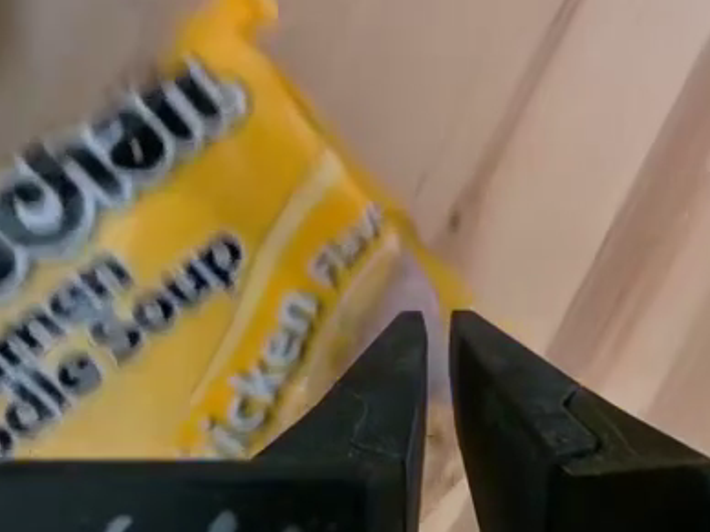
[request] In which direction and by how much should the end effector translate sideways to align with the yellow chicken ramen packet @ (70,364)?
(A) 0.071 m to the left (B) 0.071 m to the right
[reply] A
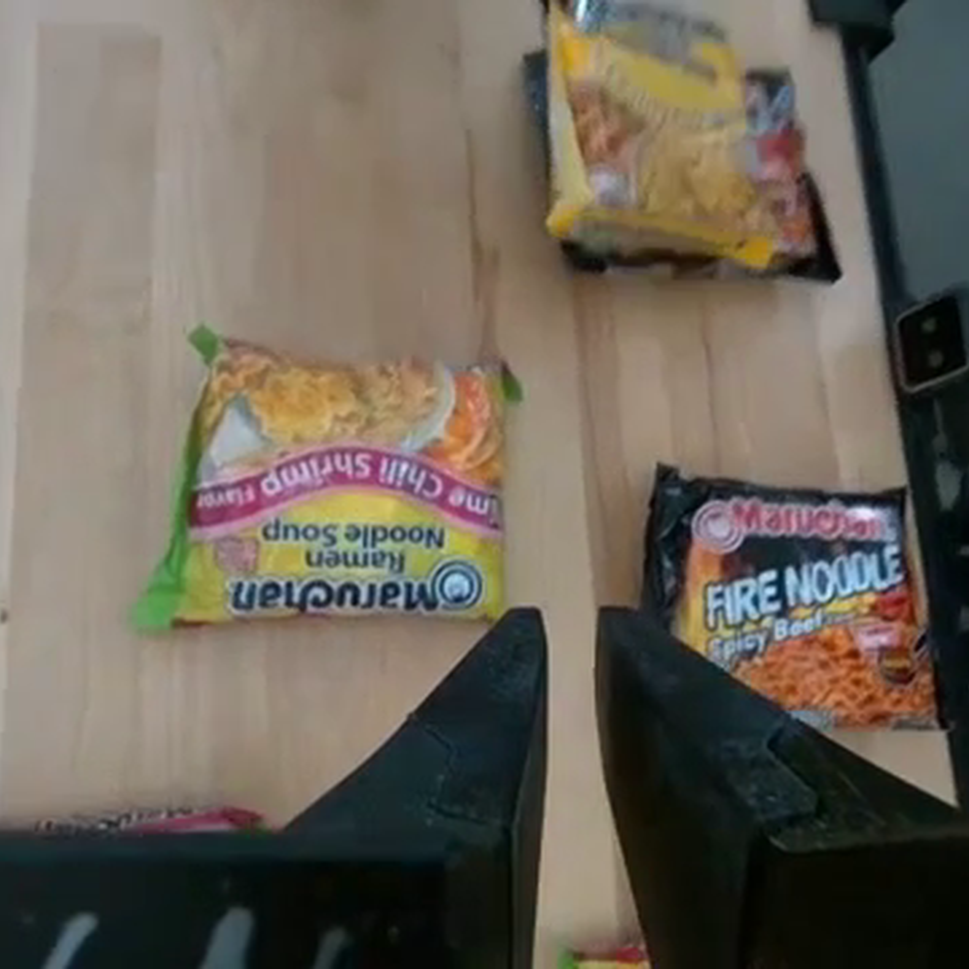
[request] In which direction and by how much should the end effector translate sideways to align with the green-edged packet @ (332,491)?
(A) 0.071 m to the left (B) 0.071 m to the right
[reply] A
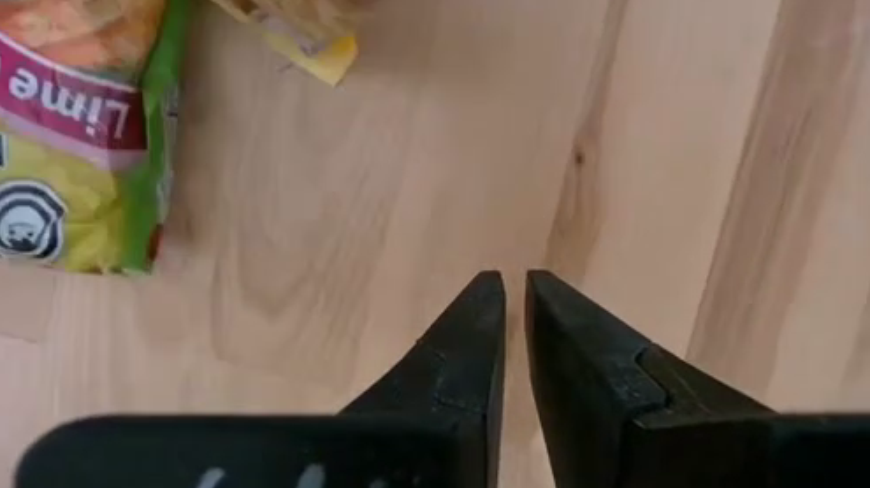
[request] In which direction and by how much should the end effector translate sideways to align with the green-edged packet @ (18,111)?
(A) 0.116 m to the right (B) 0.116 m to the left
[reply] B
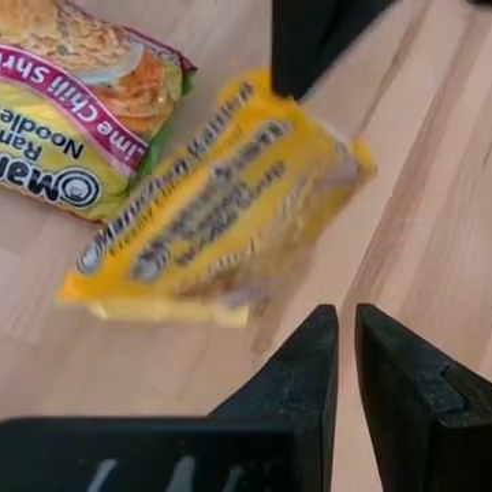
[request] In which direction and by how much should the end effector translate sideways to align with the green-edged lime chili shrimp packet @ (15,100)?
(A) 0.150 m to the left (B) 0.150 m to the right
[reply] A
